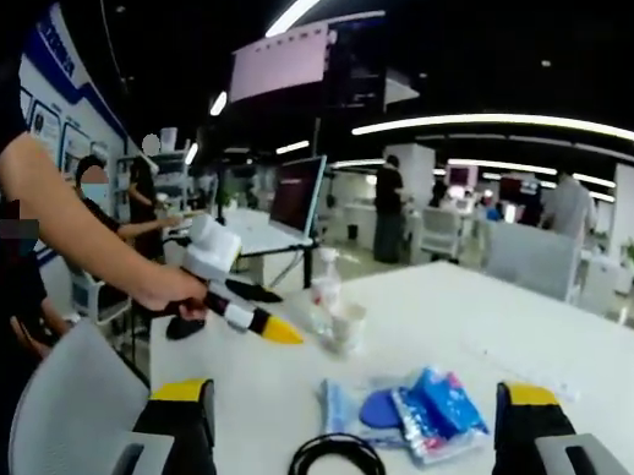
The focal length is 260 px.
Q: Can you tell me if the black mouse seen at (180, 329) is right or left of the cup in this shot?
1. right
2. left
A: 2
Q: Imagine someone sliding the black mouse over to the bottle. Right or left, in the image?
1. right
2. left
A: 1
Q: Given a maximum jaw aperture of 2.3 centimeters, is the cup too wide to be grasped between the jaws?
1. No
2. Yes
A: 2
